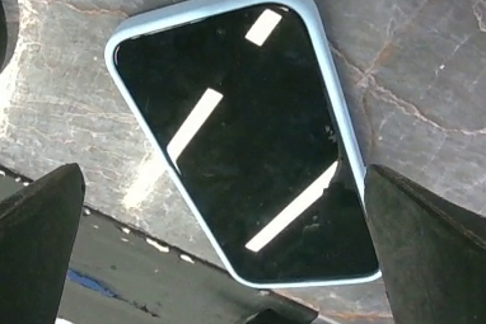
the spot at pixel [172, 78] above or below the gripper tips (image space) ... above
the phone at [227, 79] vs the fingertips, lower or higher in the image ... higher
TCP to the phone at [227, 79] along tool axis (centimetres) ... 3.8
